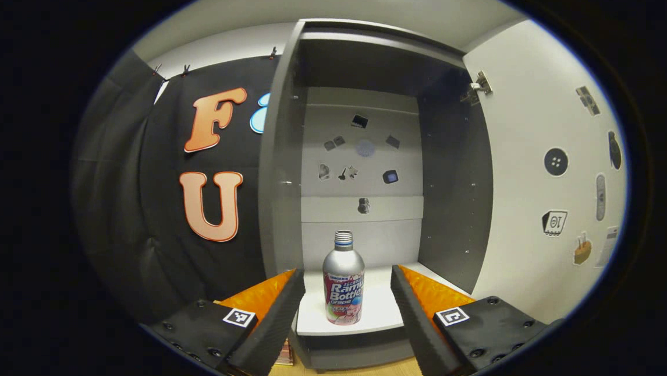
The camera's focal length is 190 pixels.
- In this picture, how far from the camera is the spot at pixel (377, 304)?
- The camera is 12.0 inches from the spot at pixel (377, 304).
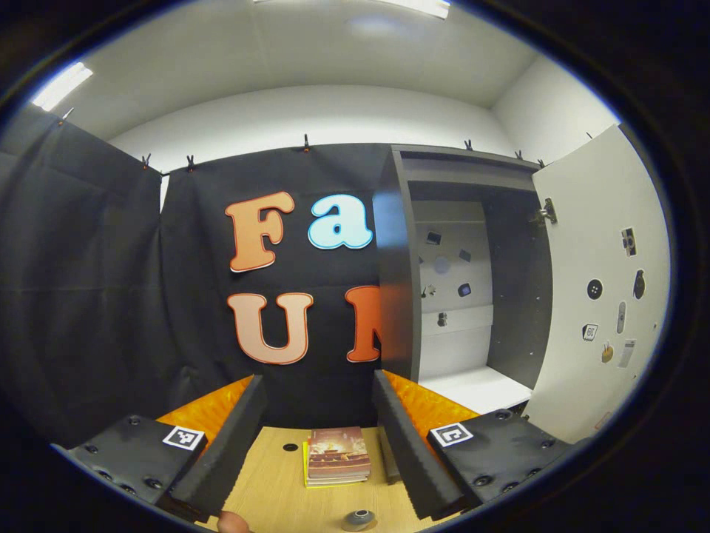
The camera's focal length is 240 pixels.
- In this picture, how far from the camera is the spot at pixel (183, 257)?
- The camera is 31.1 inches from the spot at pixel (183, 257).
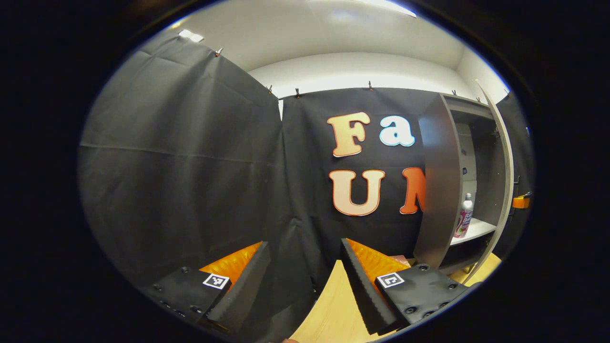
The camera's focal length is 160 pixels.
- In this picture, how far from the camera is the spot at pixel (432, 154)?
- The camera is 19.5 inches from the spot at pixel (432, 154).
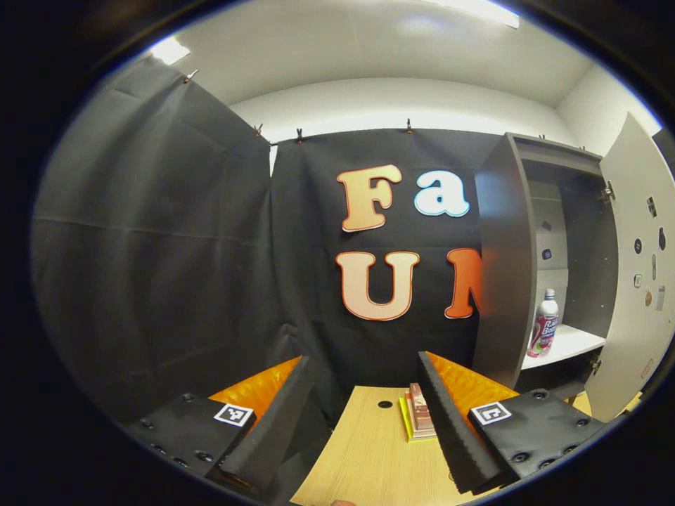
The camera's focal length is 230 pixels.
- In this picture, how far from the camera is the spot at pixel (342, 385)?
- The camera is 37.1 inches from the spot at pixel (342, 385).
